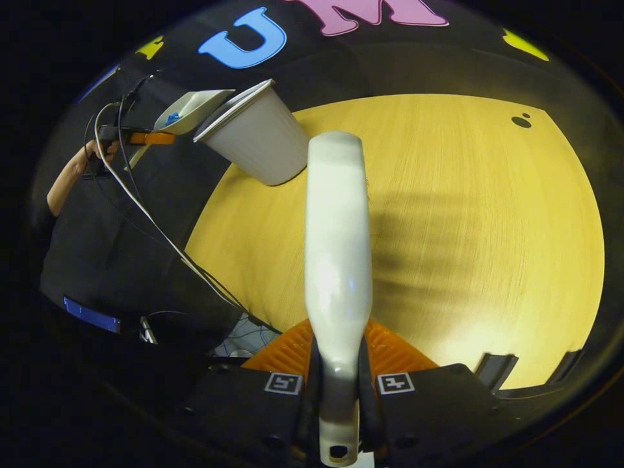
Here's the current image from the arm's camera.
Depth of pixel (262, 220) minus depth of pixel (337, 184)?

The difference in camera distance, pixel (262, 220) minus pixel (337, 184), is 365 mm.

Depth of pixel (427, 217) minus depth of pixel (328, 333)?

The difference in camera distance, pixel (427, 217) minus pixel (328, 333), is 195 mm.

Depth of pixel (231, 143) minus depth of pixel (322, 208)?

The difference in camera distance, pixel (231, 143) minus pixel (322, 208), is 250 mm.

Give me the depth of pixel (212, 219).

From the lens, pixel (212, 219) is about 620 mm away.

